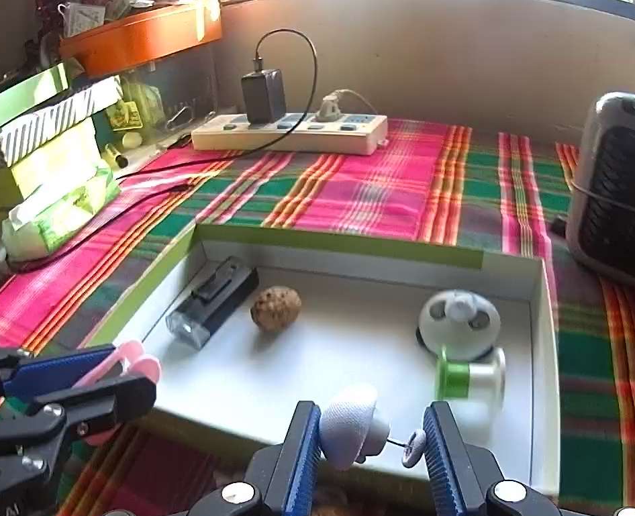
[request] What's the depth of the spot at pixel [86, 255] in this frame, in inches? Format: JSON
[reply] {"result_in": 14.1}
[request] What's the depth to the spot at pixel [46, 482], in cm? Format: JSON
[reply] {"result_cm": 8.4}
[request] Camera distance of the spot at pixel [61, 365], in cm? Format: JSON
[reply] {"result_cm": 14.5}
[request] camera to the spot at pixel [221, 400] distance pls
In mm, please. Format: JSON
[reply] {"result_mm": 208}
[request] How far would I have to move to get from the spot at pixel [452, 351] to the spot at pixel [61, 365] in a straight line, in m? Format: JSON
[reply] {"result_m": 0.189}
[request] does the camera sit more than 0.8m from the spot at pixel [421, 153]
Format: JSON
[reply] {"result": false}
